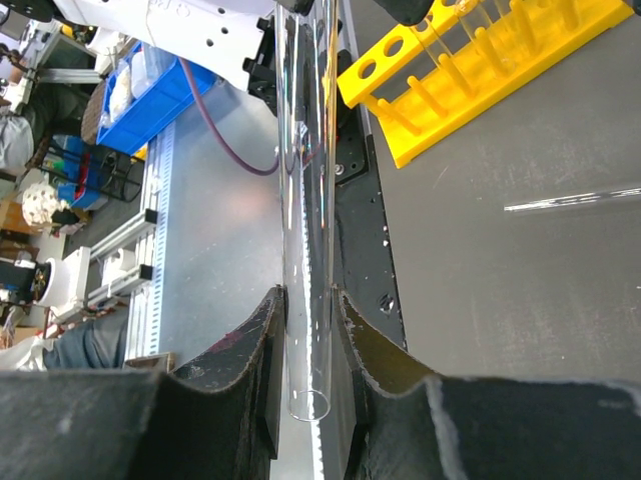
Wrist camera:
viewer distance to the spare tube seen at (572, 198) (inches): 12.6
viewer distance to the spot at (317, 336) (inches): 5.4
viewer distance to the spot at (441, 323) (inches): 14.4
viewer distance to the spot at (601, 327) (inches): 11.3
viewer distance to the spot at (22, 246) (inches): 149.9
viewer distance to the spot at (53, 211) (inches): 142.7
